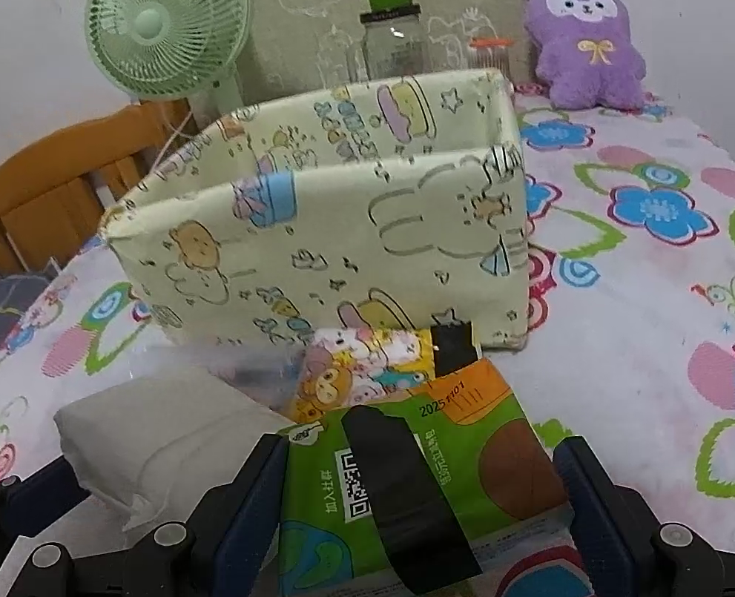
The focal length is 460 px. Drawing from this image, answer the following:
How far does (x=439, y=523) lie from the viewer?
9.0 cm

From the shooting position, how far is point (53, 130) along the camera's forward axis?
74.5cm

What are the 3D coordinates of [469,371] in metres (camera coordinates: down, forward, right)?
(0.021, 0.129, 0.029)

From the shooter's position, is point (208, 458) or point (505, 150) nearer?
point (208, 458)

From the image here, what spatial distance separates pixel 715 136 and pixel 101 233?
80.1cm

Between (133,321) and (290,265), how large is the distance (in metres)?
0.19

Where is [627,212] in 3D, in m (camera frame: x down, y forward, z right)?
(-0.062, 0.273, 0.176)

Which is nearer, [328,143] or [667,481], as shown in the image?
[667,481]

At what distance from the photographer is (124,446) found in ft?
0.39

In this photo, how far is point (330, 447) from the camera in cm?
11.8

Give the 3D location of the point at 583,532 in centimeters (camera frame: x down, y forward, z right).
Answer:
(5.1, 8.2, 4.6)

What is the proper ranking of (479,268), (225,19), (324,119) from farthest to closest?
(225,19) > (324,119) > (479,268)

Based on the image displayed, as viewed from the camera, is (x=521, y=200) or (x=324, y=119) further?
(x=324, y=119)

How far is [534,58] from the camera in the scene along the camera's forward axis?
1.839 ft

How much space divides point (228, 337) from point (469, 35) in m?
0.56

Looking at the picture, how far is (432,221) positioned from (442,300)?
3.8 cm

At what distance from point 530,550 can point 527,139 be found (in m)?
0.40

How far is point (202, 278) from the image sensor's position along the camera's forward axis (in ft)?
0.66

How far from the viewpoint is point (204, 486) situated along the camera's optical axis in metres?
0.11

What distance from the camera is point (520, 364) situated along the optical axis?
196 mm

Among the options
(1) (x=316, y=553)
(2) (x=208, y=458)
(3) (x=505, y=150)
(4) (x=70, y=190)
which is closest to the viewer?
(1) (x=316, y=553)

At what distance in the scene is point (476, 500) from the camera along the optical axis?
9.3 cm

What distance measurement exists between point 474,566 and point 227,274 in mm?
155
